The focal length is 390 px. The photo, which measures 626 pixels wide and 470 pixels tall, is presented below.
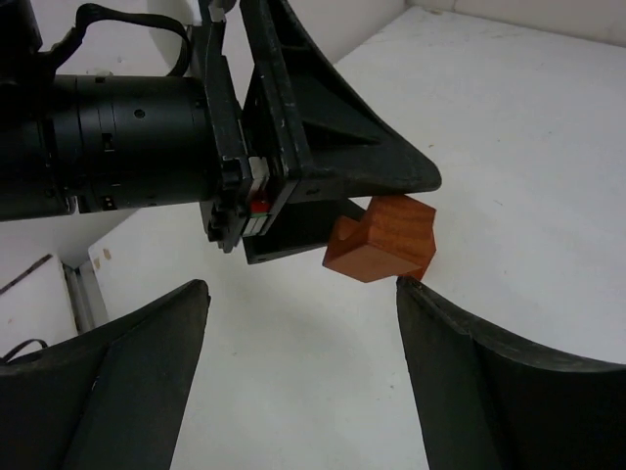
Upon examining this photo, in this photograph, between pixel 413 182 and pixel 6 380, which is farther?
pixel 413 182

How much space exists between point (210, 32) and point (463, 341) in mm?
151

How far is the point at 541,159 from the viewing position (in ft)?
1.332

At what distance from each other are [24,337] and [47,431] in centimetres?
58.3

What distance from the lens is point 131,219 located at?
598 mm

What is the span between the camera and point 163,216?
57.3 centimetres

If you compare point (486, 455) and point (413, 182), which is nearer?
point (486, 455)

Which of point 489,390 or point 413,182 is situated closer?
point 489,390

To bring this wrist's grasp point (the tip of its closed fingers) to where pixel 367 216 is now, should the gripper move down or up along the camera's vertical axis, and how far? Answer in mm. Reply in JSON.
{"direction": "up", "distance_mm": 28}

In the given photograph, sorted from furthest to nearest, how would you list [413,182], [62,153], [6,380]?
[413,182]
[62,153]
[6,380]

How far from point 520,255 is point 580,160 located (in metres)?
0.130

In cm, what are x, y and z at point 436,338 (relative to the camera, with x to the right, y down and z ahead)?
(3.2, 2.6, 10.0)

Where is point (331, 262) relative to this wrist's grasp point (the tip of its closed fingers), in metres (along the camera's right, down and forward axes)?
(0.014, -0.006, 0.053)

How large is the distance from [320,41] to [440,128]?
29.7cm

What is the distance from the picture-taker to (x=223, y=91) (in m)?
0.151

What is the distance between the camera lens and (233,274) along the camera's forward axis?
459 millimetres

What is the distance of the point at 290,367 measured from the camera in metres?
0.367

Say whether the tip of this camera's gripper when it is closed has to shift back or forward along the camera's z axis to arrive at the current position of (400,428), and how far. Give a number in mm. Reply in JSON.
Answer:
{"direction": "forward", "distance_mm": 156}

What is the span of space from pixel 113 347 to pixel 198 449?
1.054 ft

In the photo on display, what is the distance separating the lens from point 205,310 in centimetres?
14.8

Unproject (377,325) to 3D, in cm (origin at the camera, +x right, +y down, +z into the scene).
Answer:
(5.8, 8.2, 36.2)

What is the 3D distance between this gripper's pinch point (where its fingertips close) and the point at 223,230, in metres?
0.054

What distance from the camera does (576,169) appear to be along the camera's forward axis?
0.385 m

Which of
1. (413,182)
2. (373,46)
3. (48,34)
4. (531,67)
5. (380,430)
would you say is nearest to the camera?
(413,182)

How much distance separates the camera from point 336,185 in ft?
0.482

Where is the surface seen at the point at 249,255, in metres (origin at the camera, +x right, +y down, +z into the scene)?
(-0.036, 0.010, 0.217)

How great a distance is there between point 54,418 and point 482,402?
7.6cm
